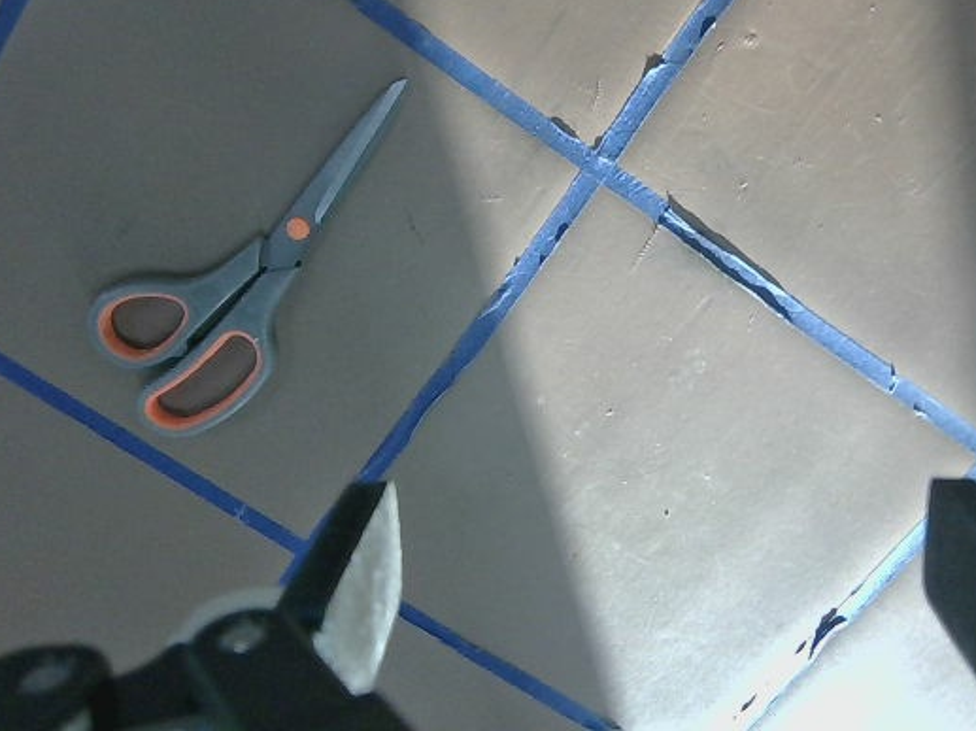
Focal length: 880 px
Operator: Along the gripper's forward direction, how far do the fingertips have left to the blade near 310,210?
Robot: 23.1 centimeters.
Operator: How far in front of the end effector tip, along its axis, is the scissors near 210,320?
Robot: 23.0 centimeters.
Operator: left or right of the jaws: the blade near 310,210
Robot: Left.
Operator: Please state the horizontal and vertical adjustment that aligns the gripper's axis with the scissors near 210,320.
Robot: 19.0 centimeters to the left / 3.0 centimeters down.
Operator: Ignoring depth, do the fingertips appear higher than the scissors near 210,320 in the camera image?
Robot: No.
